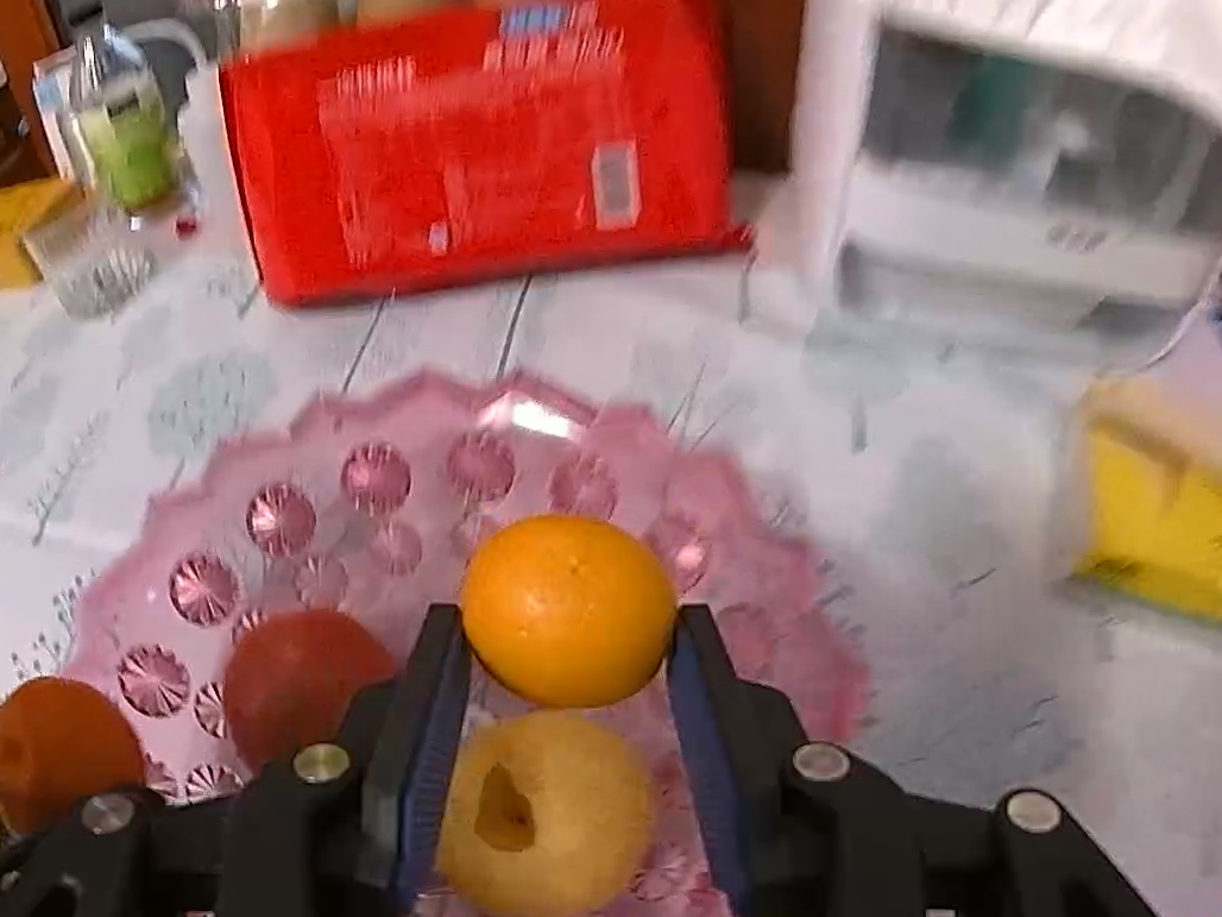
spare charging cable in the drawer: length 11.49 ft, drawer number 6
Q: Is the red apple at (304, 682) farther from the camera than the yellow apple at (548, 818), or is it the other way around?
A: The red apple.
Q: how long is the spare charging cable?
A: The spare charging cable is 11.49 ft long.
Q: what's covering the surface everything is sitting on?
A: a pale tablecloth with a plant print
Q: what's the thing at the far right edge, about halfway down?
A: a yellow object, blurry, with a paler top
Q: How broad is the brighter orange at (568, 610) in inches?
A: 1.3 inches.
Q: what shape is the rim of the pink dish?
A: roughly round with a scalloped edge
